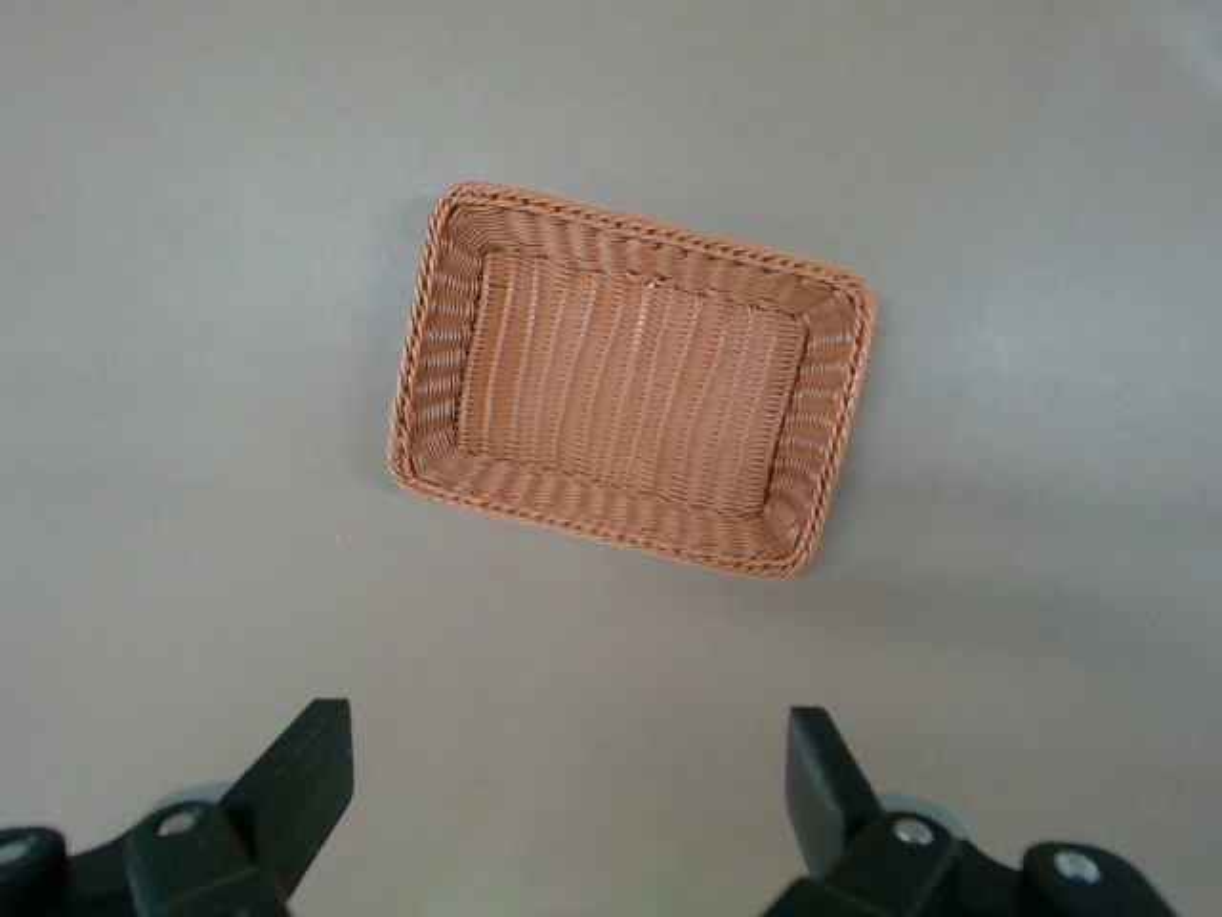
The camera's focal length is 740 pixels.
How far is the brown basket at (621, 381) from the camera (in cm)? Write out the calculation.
Actual span ≈ 34.1 cm
Edges: (408, 327), (846, 434)
Apparent span = √((846 − 408)² + (434 − 327)²) = 451 px
Depth = focal length × actual span / apparent span = 740 × 34.1 / 451 = 56.0 cm
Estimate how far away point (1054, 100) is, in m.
0.584
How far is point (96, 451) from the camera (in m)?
0.644
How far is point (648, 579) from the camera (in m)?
0.648
